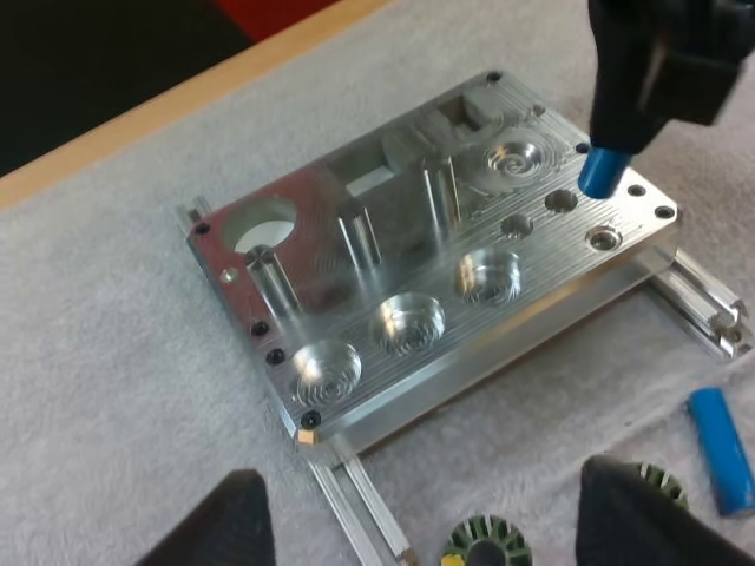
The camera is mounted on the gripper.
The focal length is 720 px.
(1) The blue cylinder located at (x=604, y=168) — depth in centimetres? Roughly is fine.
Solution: ~30 cm
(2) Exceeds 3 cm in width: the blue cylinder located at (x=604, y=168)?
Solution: No
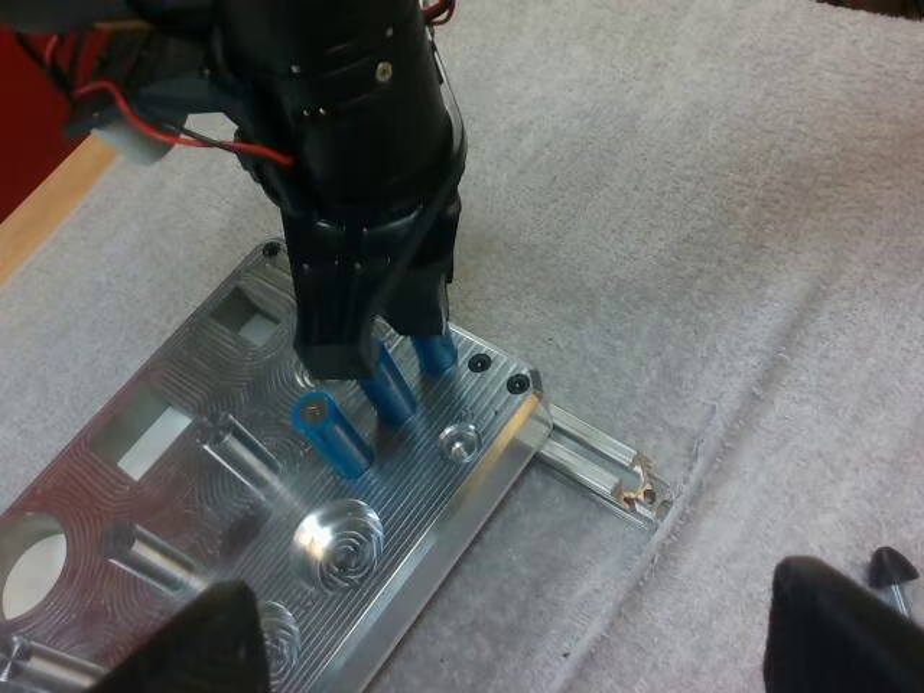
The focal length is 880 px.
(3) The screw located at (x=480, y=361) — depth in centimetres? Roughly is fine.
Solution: ~40 cm
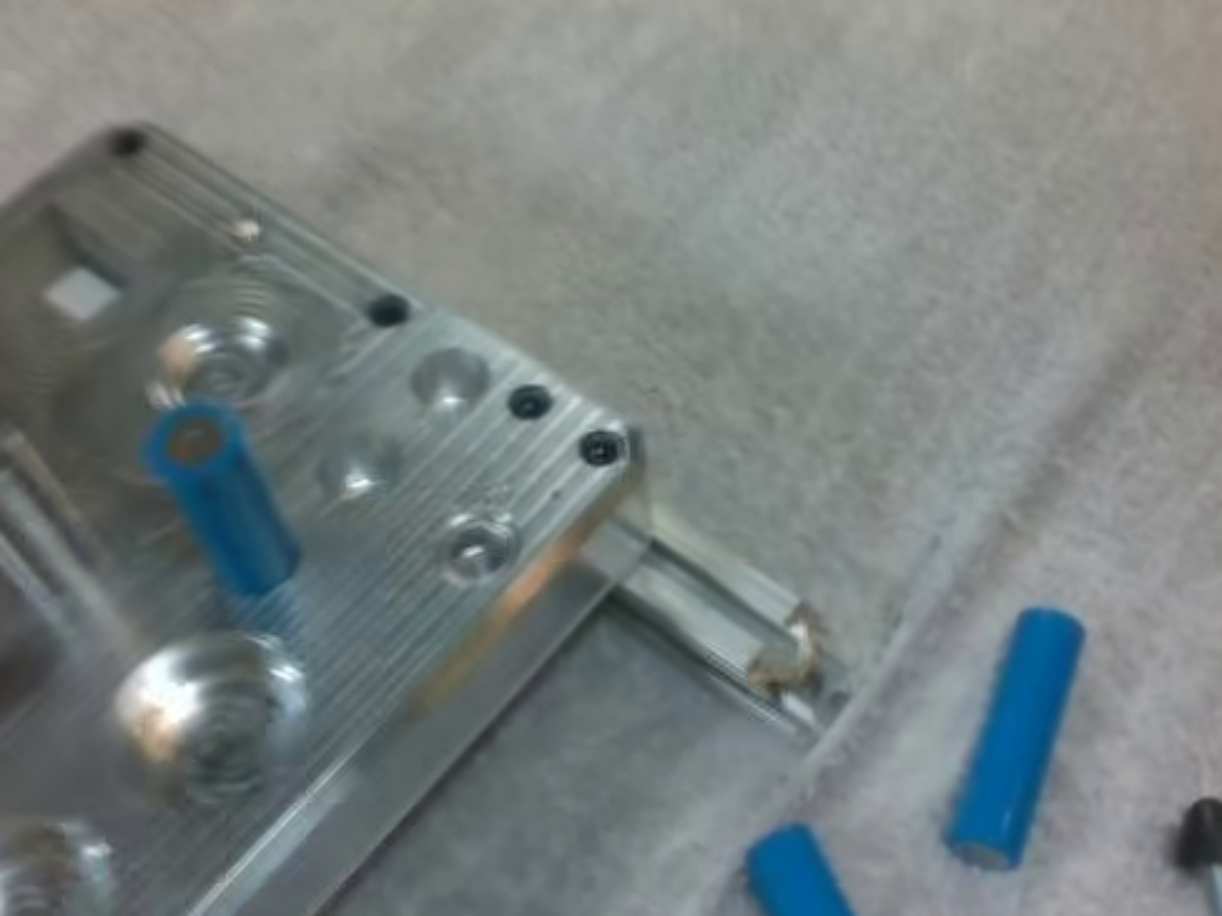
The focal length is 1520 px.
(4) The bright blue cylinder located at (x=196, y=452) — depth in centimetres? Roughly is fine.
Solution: ~30 cm
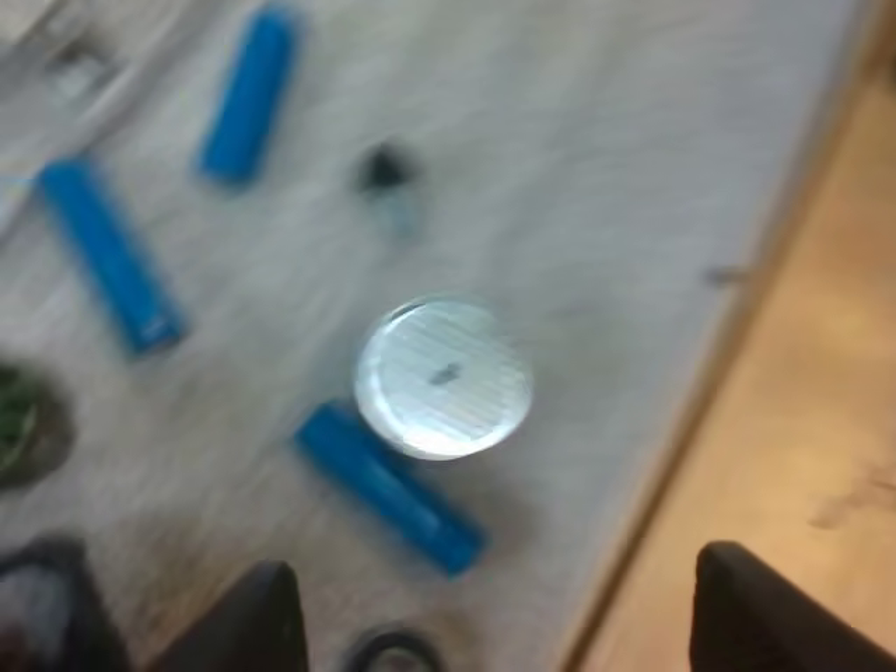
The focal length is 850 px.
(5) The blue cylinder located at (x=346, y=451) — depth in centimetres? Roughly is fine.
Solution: ~25 cm
